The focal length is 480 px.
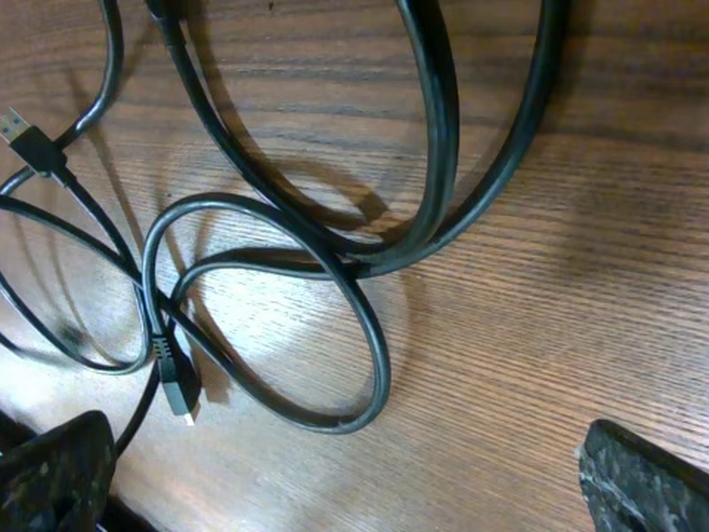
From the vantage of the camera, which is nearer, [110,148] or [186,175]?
[186,175]

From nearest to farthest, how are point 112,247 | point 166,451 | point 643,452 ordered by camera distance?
point 643,452, point 112,247, point 166,451

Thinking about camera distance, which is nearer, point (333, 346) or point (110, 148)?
point (333, 346)

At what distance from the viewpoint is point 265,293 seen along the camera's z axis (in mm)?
194

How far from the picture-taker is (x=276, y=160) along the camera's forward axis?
0.164m

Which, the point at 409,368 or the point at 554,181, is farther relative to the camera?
the point at 409,368

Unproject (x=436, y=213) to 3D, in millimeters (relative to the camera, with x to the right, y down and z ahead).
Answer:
(20, -13, 119)

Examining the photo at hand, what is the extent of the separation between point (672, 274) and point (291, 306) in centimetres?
12.6

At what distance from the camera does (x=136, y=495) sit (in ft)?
1.245

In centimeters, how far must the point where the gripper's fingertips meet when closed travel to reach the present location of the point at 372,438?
9.9

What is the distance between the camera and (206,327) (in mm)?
228

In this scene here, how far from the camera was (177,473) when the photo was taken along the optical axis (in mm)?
314

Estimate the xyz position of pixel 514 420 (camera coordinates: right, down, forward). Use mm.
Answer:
(49, 47, 147)

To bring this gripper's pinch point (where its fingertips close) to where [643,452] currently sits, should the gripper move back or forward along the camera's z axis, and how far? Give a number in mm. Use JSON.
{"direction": "back", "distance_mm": 17}

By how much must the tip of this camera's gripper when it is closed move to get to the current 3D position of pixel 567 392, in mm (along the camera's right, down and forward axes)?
(60, 1, 39)

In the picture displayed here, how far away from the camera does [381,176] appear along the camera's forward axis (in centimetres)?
14.3

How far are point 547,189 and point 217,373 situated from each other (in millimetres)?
182

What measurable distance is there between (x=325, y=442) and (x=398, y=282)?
93mm

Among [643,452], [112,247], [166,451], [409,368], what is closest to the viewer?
[643,452]

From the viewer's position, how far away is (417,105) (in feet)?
0.422

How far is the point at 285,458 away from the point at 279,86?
170 mm

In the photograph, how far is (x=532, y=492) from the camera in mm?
153

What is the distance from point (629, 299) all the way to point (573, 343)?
19 mm

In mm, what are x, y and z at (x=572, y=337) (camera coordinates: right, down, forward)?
(58, 19, 127)

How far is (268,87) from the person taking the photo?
15.5 cm

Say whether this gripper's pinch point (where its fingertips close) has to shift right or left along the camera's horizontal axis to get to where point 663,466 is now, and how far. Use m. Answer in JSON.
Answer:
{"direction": "right", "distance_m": 0.048}

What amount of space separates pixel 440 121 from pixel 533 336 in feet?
0.223
